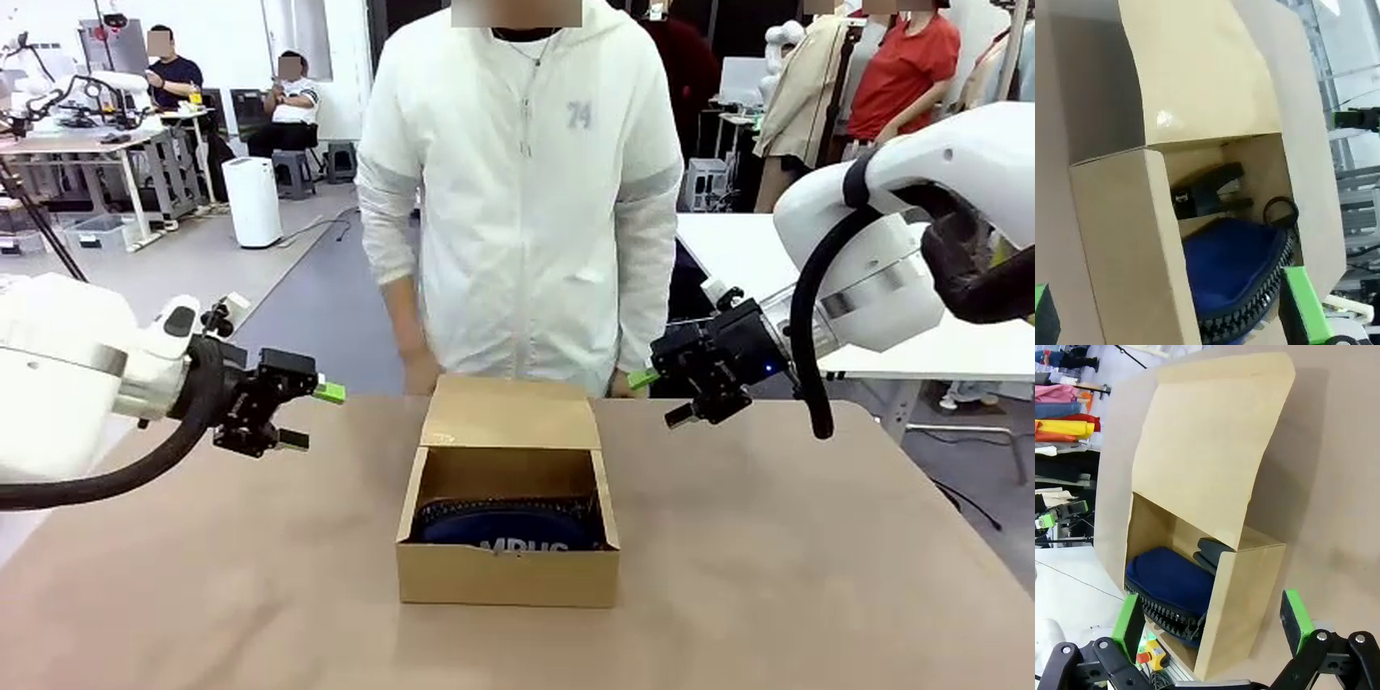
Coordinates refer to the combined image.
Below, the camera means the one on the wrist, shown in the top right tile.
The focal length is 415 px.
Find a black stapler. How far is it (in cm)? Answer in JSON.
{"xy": [1209, 193], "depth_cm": 42.7}
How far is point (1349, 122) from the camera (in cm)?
48.2
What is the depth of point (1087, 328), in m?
0.314
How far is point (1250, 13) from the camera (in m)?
0.643
